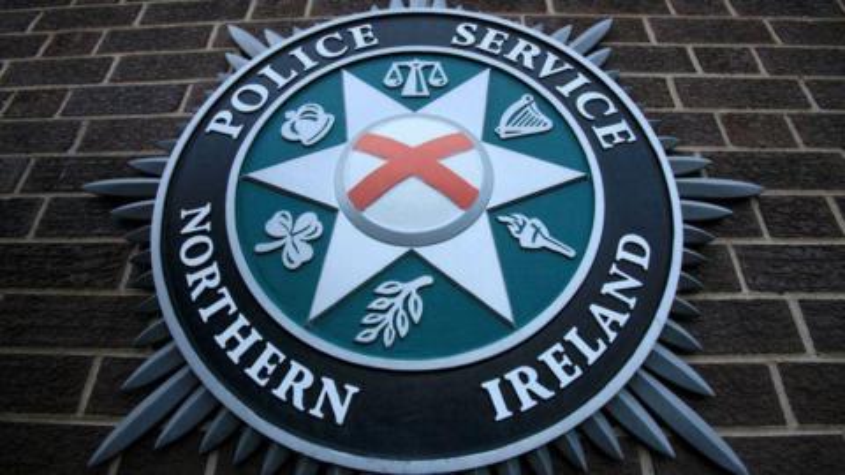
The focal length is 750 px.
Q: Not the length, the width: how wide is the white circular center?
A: 21.6 cm
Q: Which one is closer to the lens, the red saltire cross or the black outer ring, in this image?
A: the black outer ring
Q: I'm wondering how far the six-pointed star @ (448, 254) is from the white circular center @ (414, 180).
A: 12.4 cm
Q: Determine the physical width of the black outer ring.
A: 63.7 cm
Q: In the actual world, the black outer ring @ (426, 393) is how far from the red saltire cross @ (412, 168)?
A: 32.3 cm
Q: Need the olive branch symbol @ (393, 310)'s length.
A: 11.7 cm
